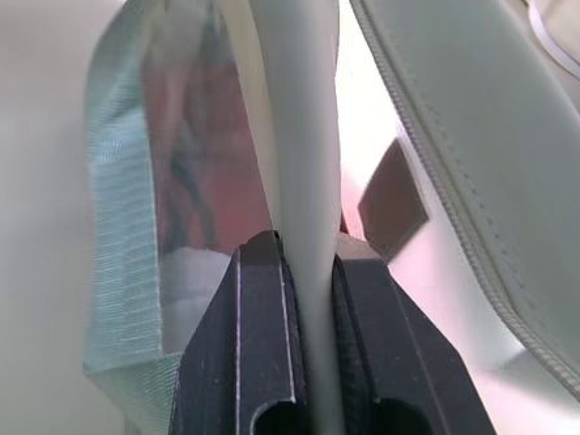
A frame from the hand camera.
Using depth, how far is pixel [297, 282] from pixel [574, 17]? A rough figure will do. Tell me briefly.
Straight line: 45 cm.
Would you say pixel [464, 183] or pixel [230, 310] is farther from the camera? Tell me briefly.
Pixel [464, 183], by depth.
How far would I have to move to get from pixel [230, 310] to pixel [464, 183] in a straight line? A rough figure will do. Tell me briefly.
~5 cm
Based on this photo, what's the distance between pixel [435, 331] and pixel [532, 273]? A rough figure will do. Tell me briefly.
3 cm or so.
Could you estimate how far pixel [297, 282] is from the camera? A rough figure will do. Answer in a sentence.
The depth is 7 cm.
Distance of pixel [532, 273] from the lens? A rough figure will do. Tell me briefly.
About 8 cm.
